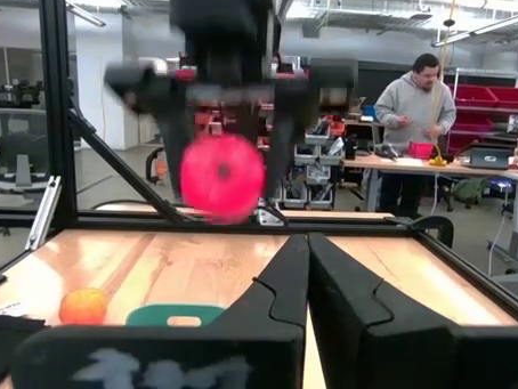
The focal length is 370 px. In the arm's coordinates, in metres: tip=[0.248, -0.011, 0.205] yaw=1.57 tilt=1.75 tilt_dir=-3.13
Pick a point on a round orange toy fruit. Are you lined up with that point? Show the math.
Round orange toy fruit: at (82, 308)
Where the gripper would land if lowered straight down: below the picture
Offset right in the picture ≈ -0.215 m
Offset up in the picture ≈ 0.280 m
Picture right, in the arm's axes = (cos(yaw), sin(yaw)) = (cos(1.57), sin(1.57)) = (0.001, 1.000)
Picture up, in the arm's axes = (-sin(yaw), cos(yaw)) = (-1.000, 0.001)
Move = offset right × picture right + offset up × picture up = -0.215 × (0.001, 1.000) + 0.280 × (-1.000, 0.001) = (-0.280, -0.215) m
Goal = tip + move = (0.248, -0.011) + (-0.280, -0.215) = (-0.032, -0.226) m
Length of the move = √((-0.280)² + (-0.215)²) = 0.353 m
Lined up (within 0.02 m)? 0.353 ≥ 0.02, so no
